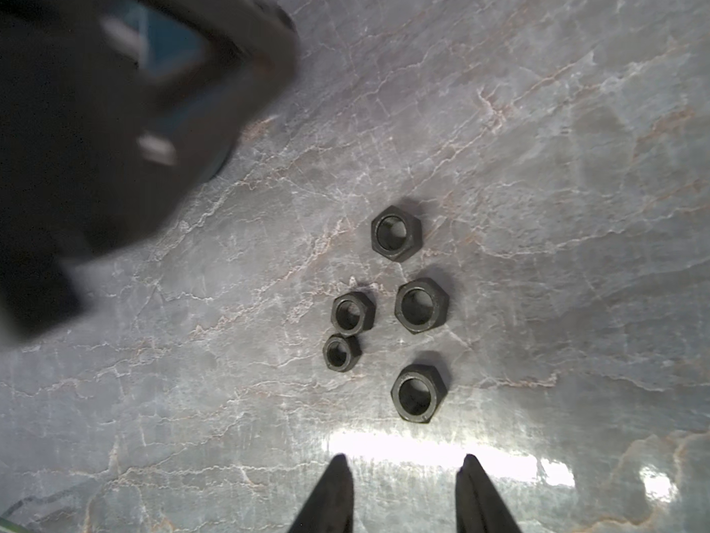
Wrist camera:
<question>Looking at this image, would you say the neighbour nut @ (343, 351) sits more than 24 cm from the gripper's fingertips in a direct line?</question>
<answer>Nope</answer>
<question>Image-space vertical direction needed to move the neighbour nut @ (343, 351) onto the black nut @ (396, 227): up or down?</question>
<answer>Up</answer>
